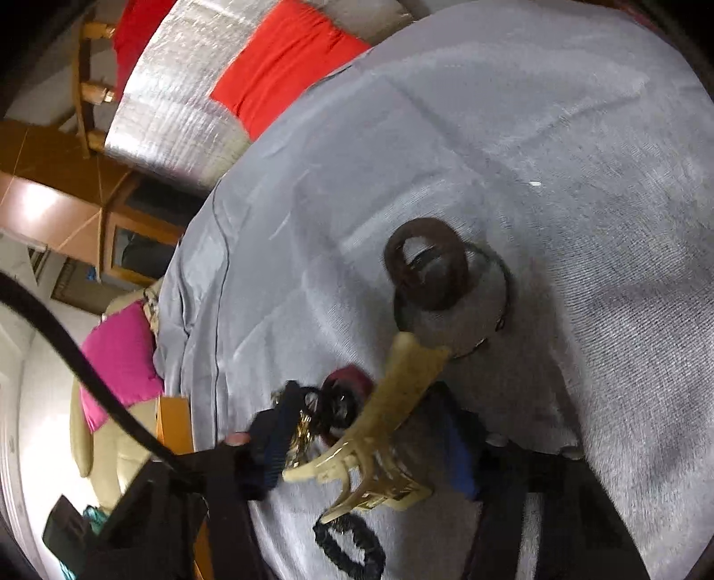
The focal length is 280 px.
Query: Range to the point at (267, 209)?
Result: About 38.3 cm.
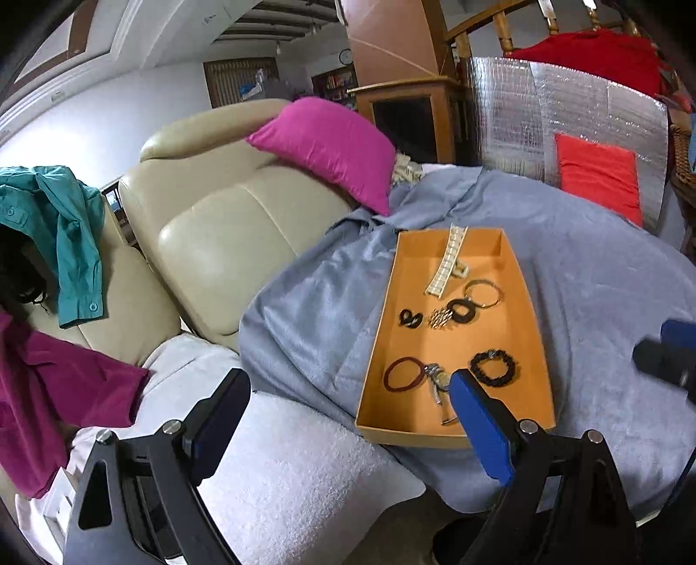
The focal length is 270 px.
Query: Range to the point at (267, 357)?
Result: About 39.6 cm.
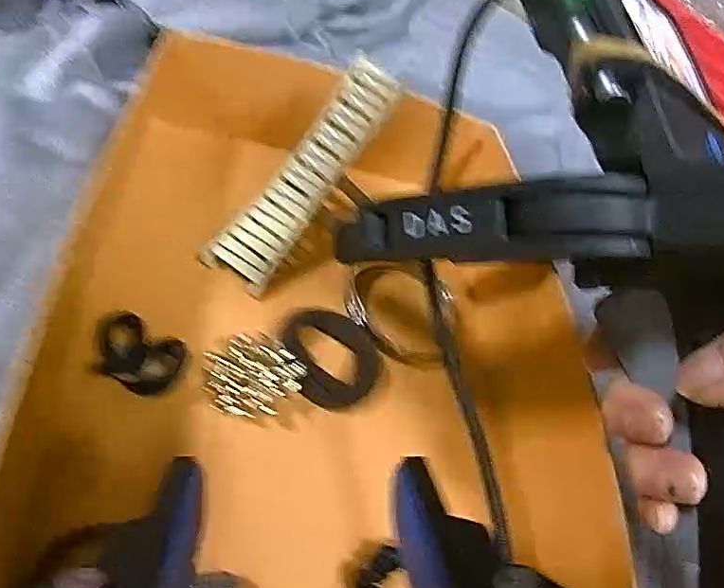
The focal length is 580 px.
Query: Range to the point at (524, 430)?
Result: About 23.4 cm.
